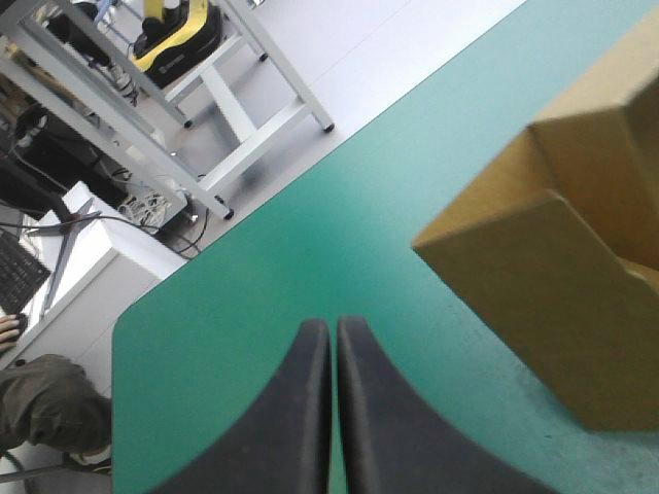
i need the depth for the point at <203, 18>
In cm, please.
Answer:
307.2
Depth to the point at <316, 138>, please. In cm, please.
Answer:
200.3
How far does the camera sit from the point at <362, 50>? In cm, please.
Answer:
225.2
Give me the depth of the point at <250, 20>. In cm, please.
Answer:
168.5
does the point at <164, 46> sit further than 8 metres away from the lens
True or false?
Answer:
False
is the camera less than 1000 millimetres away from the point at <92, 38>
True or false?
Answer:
False
